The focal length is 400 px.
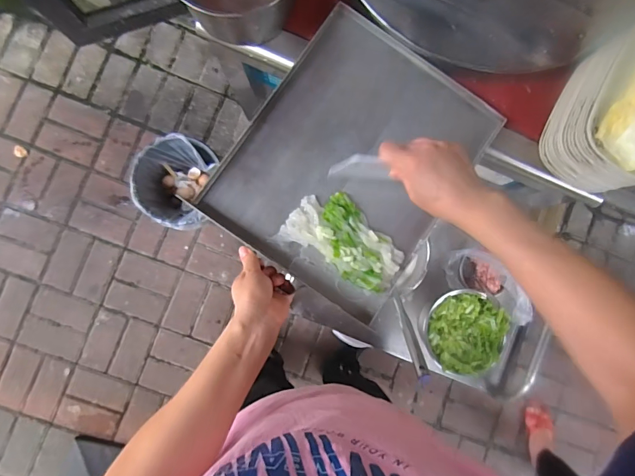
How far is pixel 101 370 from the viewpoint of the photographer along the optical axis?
1162 mm

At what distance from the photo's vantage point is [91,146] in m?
1.176

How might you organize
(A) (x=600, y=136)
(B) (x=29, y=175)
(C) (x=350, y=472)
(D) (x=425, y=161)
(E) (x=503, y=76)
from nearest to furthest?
(C) (x=350, y=472) → (D) (x=425, y=161) → (A) (x=600, y=136) → (E) (x=503, y=76) → (B) (x=29, y=175)

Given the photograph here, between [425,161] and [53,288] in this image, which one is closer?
[425,161]

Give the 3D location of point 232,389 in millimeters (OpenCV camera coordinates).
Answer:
(-82, 147, 392)

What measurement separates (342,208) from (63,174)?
3.282ft

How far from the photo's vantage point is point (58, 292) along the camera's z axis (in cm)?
116.0

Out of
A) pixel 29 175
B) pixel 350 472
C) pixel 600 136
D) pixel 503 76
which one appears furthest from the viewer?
pixel 29 175

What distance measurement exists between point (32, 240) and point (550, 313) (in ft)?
4.220

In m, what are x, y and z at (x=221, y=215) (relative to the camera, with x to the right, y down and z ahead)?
(-0.122, -0.029, 0.516)

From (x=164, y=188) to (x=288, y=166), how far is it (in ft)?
2.271

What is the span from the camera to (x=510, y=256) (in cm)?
36.5

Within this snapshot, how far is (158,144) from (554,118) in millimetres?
841

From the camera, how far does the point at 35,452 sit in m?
1.142

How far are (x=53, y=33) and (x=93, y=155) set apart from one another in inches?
13.13

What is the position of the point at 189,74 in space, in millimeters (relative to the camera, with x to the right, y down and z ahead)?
(-369, -473, 1168)

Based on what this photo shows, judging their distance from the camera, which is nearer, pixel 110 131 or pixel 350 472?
pixel 350 472

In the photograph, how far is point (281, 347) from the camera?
119.9cm

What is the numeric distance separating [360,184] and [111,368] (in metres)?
1.012

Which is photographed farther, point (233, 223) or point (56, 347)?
point (56, 347)

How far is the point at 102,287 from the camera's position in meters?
1.173

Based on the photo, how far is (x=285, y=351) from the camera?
1.200 metres

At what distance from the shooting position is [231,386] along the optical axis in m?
0.392
